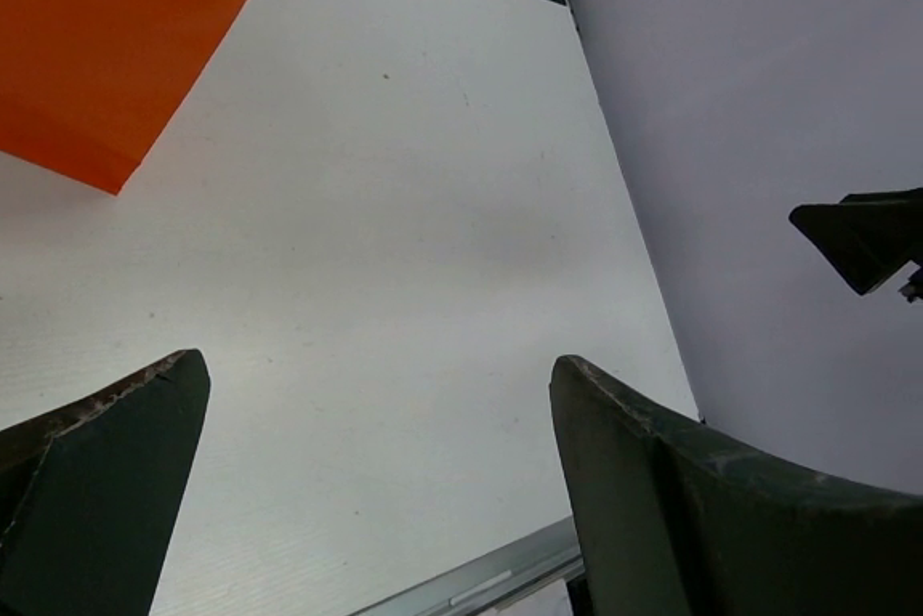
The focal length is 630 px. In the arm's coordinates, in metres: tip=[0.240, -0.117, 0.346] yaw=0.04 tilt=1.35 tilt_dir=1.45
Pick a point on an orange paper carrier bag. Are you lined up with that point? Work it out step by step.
Orange paper carrier bag: at (60, 26)
Going straight down, the gripper lands at: (85, 493)
Gap right in the picture ≈ -0.082 m
Gap up in the picture ≈ 0.189 m
Picture right, in the arm's axes = (cos(yaw), sin(yaw)) = (cos(0.04), sin(0.04)) = (0.999, 0.040)
Picture up, in the arm's axes = (-sin(yaw), cos(yaw)) = (-0.040, 0.999)
Move = gap right * picture right + gap up * picture up = -0.082 * (0.999, 0.040) + 0.189 * (-0.040, 0.999) = (-0.089, 0.186) m
Target = tip + move = (0.240, -0.117) + (-0.089, 0.186) = (0.151, 0.069) m
Distance to move = sqrt((-0.089)^2 + 0.186^2) = 0.206 m
Lined up (within 0.02 m)? 0.206 >= 0.02, so no
